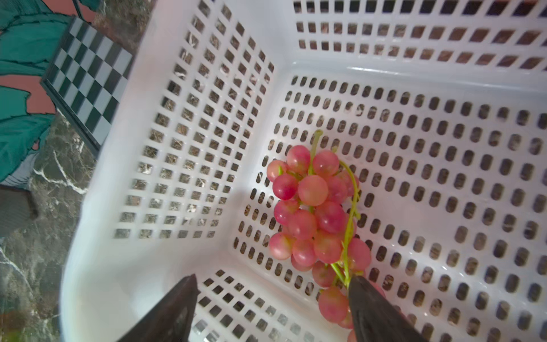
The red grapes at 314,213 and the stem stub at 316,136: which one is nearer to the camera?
The red grapes.
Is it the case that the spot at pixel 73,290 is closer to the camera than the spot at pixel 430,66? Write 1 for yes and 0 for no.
1
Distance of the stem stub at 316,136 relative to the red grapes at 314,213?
6.7 cm.
